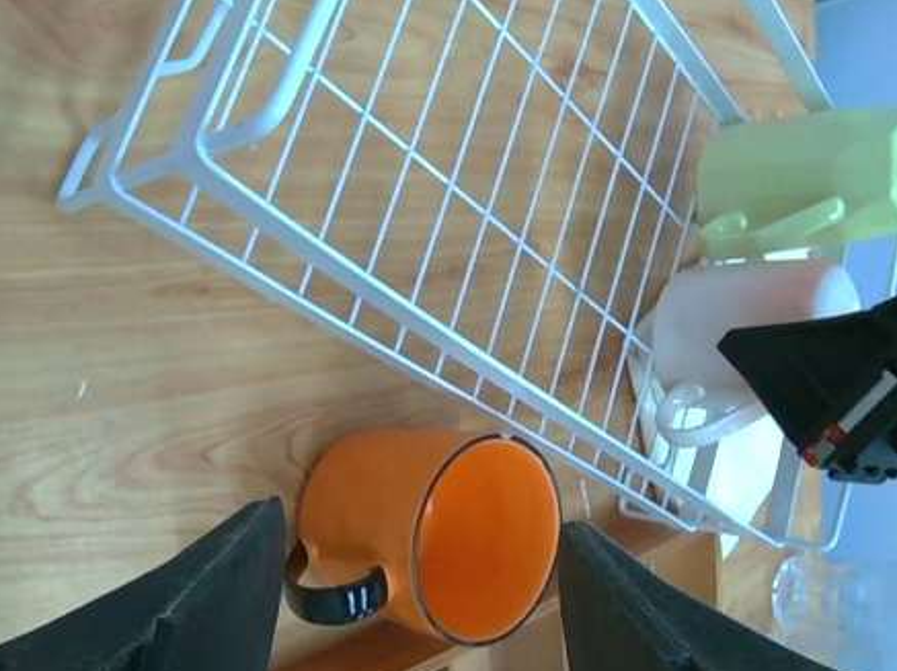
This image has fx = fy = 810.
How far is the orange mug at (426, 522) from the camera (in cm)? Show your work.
Real size ~ 7.9 cm
Endpoints: (412, 626), (440, 431)
Size in pixels = sqrt((440 - 412)**2 + (626 - 431)**2) = 197 px
Distance from the camera = focal length * real size / size in pixels = 810 * 7.9 / 197 = 32.5 cm
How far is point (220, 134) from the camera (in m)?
0.202
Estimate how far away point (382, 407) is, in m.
0.396
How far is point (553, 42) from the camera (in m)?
0.466
